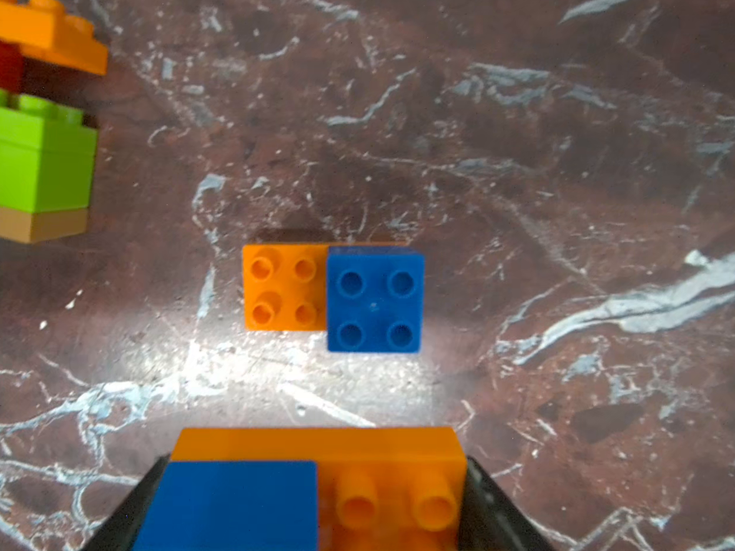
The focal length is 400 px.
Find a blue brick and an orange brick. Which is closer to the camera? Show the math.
Blue brick: pixel (230, 509), depth ≈ 7.4 cm
Orange brick: pixel (285, 278), depth ≈ 15.0 cm
Depths: 7.4 < 15.0
Answer: blue brick
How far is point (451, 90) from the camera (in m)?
0.149
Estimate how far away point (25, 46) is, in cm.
13.5
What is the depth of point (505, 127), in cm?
15.0
